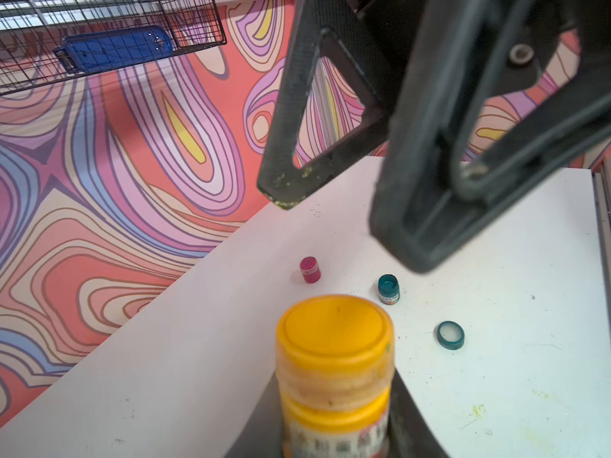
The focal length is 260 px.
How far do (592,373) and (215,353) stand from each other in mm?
489

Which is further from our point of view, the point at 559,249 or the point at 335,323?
the point at 559,249

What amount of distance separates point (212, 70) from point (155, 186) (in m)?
0.278

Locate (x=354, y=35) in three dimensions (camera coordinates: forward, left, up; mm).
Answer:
(100, -20, 73)

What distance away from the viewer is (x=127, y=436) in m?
0.372

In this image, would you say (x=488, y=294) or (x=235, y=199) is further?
(x=235, y=199)

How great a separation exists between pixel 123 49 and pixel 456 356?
1.842 ft

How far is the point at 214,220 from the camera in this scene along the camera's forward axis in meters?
0.664

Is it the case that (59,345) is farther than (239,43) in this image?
No

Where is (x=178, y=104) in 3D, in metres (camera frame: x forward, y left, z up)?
(0.568, 0.263, 0.248)

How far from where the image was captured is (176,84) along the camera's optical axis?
55.7 cm

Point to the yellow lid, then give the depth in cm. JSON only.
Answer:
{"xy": [334, 329], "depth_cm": 6.9}

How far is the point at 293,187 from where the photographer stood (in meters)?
0.098

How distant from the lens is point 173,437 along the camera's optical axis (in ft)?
1.152

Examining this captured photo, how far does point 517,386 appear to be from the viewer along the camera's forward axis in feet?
0.881

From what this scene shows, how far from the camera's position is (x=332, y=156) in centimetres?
10.4

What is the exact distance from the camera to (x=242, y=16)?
0.630 meters

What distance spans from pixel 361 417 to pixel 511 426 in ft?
1.020
